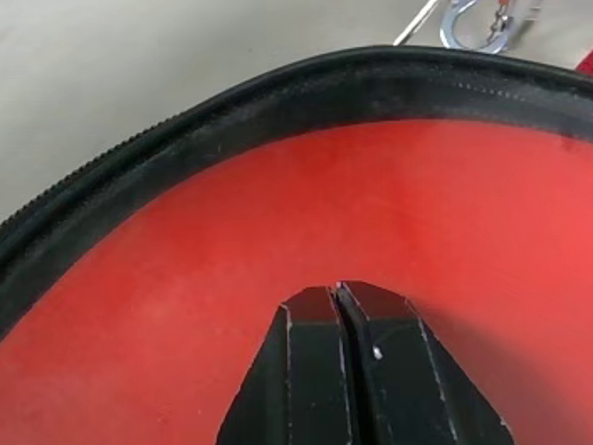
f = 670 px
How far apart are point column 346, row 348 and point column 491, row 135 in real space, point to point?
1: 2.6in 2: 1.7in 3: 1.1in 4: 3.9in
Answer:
1
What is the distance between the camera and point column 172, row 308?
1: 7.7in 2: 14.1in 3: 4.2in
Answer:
3
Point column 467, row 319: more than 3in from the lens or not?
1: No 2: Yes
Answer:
2
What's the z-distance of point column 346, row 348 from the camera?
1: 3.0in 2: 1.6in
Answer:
1
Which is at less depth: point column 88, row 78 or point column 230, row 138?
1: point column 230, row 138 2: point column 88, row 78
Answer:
1
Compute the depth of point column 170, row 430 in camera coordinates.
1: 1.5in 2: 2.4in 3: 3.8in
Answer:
3
